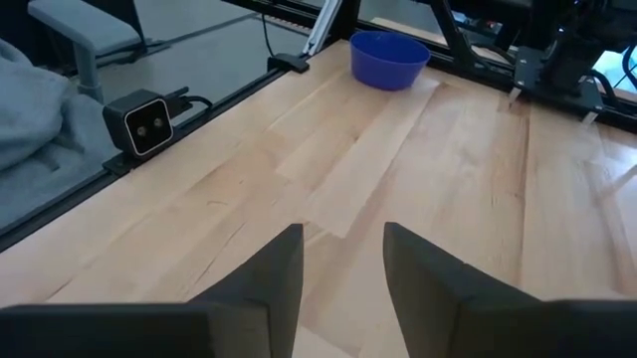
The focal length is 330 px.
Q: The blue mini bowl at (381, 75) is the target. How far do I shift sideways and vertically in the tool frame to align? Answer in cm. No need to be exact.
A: In the tool frame, pointing the fingers straight at the blue mini bowl at (381, 75) calls for a shift of 8 cm to the right and 4 cm up.
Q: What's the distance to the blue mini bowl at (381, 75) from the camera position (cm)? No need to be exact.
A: Along the camera's viewing axis, the blue mini bowl at (381, 75) is 45 cm out.
